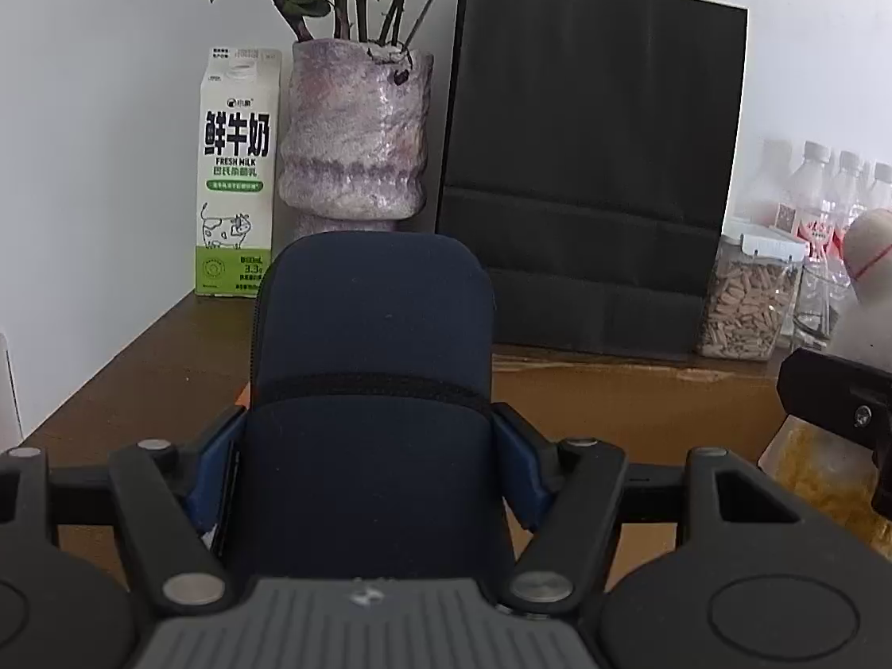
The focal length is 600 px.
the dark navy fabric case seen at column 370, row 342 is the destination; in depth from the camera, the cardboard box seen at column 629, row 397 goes closer
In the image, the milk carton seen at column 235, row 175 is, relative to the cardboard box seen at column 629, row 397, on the left.
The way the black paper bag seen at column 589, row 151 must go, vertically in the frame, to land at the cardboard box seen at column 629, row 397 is down.
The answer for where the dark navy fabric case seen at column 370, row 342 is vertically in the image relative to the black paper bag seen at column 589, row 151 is down.
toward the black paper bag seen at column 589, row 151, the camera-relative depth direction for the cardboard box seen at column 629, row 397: farther
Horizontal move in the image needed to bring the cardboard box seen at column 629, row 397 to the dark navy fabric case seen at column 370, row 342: left.
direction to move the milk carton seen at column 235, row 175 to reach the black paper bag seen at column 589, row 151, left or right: right
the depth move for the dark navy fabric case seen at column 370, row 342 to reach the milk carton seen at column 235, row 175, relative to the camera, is farther
